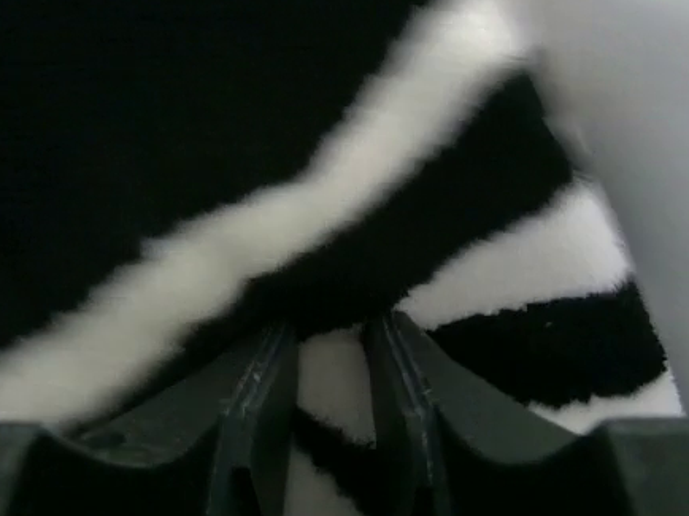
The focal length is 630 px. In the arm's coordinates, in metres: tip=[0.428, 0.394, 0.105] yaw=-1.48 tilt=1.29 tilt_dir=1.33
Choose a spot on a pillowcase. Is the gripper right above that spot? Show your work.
Pillowcase: at (69, 91)
Going straight down, the gripper lands at: (322, 309)
Offset right in the image ≈ -0.018 m
Offset up in the image ≈ 0.053 m
Image right, in the arm's axes = (cos(yaw), sin(yaw)) = (cos(-1.48), sin(-1.48)) = (0.091, -0.996)
Image up, in the arm's axes = (-sin(yaw), cos(yaw)) = (0.996, 0.091)
Move = offset right × image right + offset up × image up = -0.018 × (0.091, -0.996) + 0.053 × (0.996, 0.091) = (0.051, 0.023) m
Goal = tip + move = (0.428, 0.394) + (0.051, 0.023) = (0.479, 0.417) m
Distance to move = √(0.051² + 0.023²) = 0.056 m
Lined up (within 0.02 m)? 0.056 ≥ 0.02, so no
